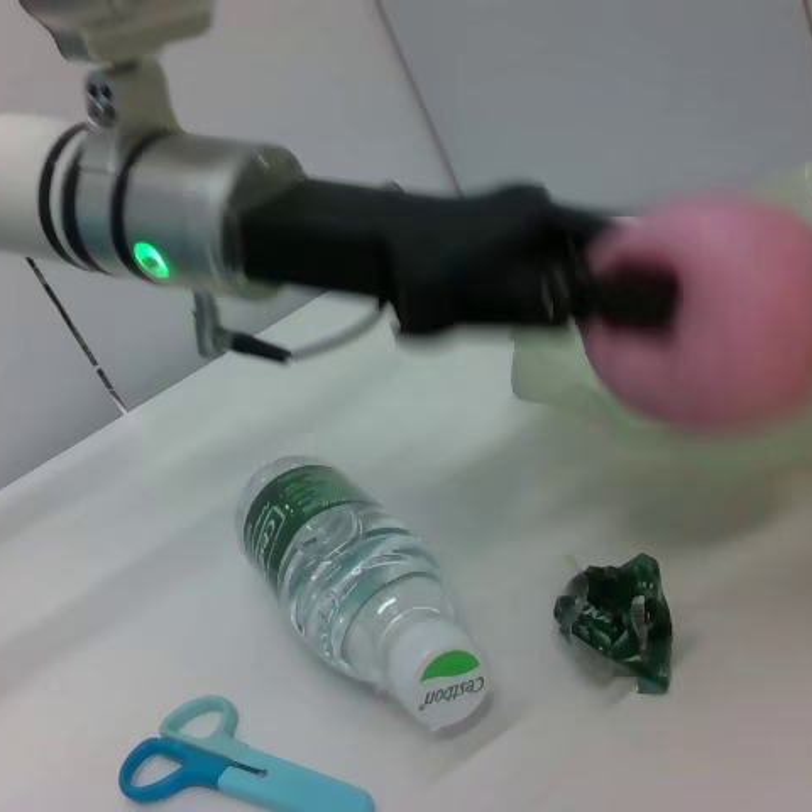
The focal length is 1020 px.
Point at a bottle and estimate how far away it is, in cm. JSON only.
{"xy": [352, 579], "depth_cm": 37.0}
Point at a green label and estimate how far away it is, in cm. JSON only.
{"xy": [303, 491], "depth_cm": 43.2}
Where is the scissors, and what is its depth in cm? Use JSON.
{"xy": [217, 762], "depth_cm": 38.7}
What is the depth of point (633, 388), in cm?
30.8
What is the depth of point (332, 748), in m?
0.377
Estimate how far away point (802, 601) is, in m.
0.342
